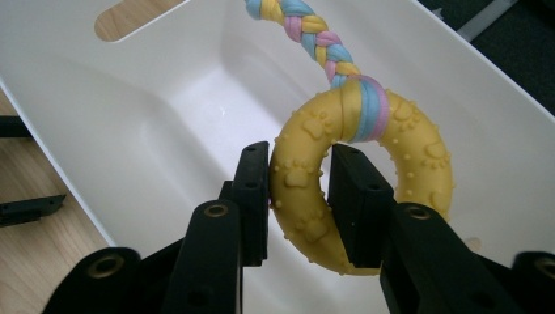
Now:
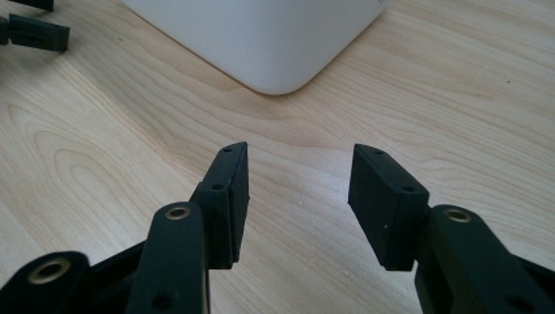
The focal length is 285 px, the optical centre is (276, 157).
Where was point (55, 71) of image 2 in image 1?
[46, 234]
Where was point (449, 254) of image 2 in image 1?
on the gripper
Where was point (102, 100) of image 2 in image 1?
hidden
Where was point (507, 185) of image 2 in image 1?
out of view
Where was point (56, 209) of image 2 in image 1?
out of view
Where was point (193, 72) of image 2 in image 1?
hidden
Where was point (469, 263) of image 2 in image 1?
on the gripper
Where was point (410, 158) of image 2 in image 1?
out of view
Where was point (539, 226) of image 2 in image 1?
out of view
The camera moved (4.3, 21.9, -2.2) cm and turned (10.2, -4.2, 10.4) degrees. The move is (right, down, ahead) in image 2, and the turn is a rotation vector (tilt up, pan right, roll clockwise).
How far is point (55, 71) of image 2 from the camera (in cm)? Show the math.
In image 1: (46, 234)
Lens distortion: small
With the camera's turn undone = (46, 234) rotated by (-10.2, 4.2, -10.4) degrees = (85, 326)
Parallax in y = 326 - 71 = 255 px
Pixels from centre = 326 - 157 = 169 px
Depth = (focal length × move down - pixels from centre × move ahead) / parallax = (285 × 21.9 - 169 × (-2.2)) / 255 = (6241.5 - (-371.8)) / 255 = 6613.3 / 255 = 25.9 cm
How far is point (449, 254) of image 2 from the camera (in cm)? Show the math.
In image 1: it moves with the camera, so can't triangulate
Depth ≈ 6.1 cm
